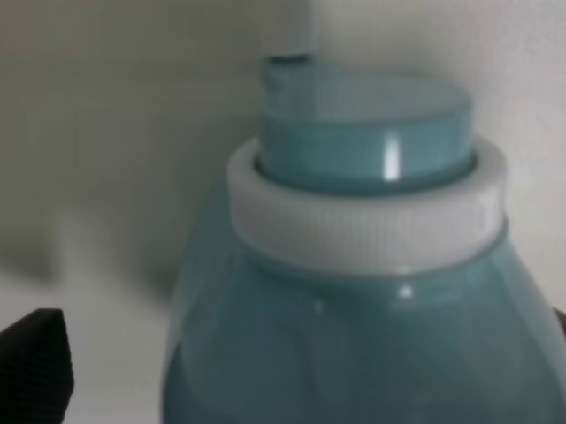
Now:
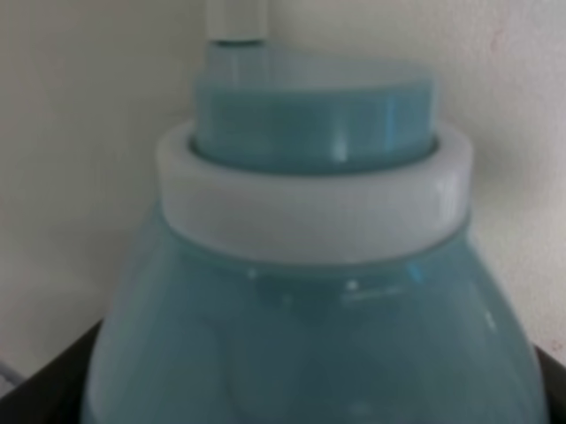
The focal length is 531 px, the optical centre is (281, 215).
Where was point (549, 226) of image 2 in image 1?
out of view
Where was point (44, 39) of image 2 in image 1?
out of view
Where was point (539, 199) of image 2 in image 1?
out of view
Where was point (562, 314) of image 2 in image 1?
out of view
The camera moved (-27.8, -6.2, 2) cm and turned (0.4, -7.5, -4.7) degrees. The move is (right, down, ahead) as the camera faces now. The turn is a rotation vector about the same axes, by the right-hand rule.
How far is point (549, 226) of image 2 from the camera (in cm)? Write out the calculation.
Same point in image 1: out of view, so can't triangulate
Estimated depth ~ 12.5 cm
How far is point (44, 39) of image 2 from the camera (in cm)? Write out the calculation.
Same point in image 1: out of view, so can't triangulate
Estimated depth ~ 13.1 cm
